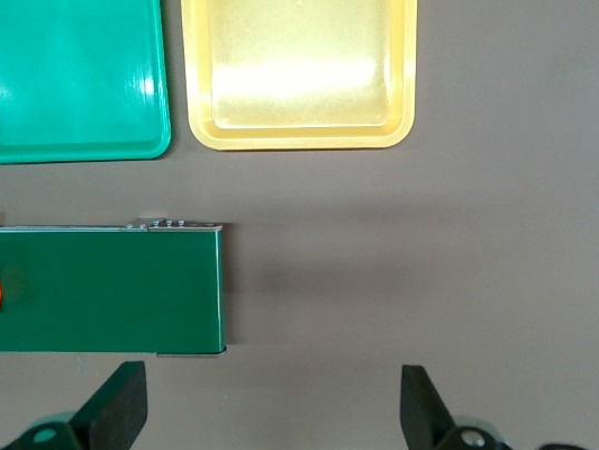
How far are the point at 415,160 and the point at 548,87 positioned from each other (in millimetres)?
182

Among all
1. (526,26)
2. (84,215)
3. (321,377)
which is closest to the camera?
(526,26)

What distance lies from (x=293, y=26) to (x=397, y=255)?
31.0 cm

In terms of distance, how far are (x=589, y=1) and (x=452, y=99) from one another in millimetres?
191

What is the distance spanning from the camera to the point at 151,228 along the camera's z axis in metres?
0.50

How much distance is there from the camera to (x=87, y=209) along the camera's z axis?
561 mm

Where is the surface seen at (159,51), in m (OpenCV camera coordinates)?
(-0.163, -0.202, 0.501)

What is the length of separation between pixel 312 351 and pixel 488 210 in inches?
11.64

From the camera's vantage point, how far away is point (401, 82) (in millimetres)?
503

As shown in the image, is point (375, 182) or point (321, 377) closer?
point (375, 182)

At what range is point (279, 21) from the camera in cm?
50.8

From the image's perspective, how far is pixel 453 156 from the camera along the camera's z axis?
53.6cm

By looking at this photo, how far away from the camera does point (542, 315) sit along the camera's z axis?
57.6 cm

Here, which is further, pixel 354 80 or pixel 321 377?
pixel 321 377

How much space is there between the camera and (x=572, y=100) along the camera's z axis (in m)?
0.52

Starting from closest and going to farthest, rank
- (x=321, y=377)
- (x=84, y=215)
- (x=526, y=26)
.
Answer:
1. (x=526, y=26)
2. (x=84, y=215)
3. (x=321, y=377)

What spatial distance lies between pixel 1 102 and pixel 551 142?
26.87 inches

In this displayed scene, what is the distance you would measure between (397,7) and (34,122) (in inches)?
18.21

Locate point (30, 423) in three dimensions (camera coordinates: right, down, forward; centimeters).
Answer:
(-38.3, 28.3, 62.7)

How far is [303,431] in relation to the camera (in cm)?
62.0

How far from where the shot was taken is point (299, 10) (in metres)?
0.51

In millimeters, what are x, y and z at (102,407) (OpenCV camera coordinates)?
(-54, 50, 120)

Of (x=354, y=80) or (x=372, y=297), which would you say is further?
(x=372, y=297)
